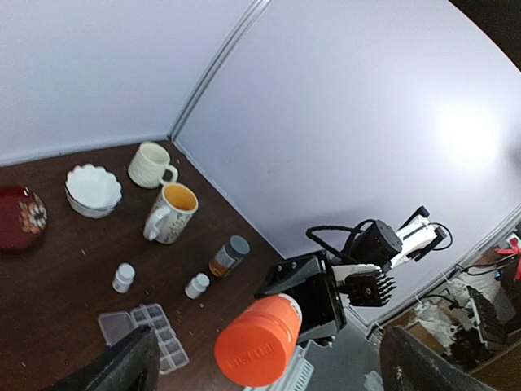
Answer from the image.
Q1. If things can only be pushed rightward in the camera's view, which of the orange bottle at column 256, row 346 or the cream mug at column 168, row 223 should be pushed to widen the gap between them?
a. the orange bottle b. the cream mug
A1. a. the orange bottle

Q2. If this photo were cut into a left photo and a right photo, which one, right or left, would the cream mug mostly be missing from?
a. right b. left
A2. a. right

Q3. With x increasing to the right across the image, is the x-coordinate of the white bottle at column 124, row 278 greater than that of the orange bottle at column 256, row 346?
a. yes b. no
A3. b. no

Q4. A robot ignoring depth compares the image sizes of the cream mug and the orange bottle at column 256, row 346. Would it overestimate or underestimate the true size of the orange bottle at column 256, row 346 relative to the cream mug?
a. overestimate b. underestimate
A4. a. overestimate

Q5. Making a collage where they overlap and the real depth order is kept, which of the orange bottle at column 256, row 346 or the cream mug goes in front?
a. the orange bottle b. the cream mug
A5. a. the orange bottle

